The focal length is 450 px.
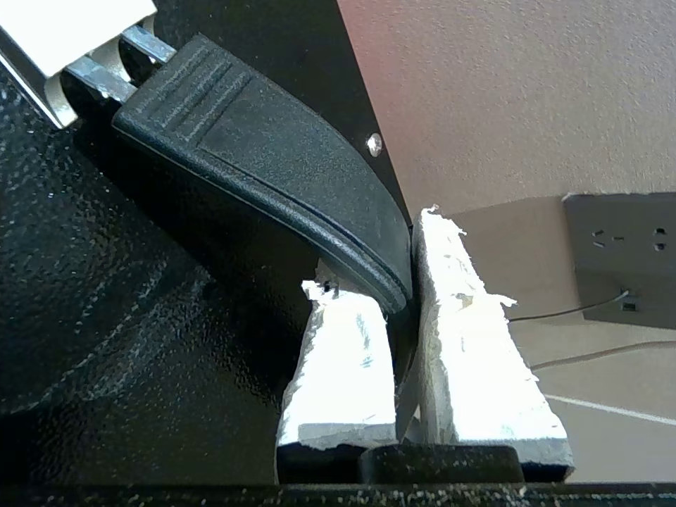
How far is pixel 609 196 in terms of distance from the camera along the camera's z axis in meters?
0.353

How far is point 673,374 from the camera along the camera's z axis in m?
0.493

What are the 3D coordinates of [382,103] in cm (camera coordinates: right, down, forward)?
(3.9, -12.8, 38.4)

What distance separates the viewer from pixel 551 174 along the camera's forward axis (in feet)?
1.203

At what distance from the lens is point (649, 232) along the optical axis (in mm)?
358

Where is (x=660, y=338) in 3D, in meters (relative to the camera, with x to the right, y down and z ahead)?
(0.340, 0.089, 0.455)

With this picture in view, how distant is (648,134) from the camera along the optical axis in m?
0.304

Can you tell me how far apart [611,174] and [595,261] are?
0.334 feet

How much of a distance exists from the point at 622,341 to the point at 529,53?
0.355m

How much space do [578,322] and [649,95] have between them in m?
0.286

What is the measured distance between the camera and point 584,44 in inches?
11.05

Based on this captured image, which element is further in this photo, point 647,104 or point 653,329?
point 653,329

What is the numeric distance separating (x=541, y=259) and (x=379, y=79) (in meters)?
0.241

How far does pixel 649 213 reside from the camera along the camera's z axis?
345 millimetres

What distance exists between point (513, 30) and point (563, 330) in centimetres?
36.1

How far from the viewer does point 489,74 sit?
1.074 feet

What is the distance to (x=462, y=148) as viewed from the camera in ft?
1.275

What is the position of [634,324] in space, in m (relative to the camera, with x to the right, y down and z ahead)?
(0.313, 0.075, 0.458)

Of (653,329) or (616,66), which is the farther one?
(653,329)

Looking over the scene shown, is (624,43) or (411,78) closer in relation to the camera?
(624,43)

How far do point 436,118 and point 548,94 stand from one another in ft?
0.298
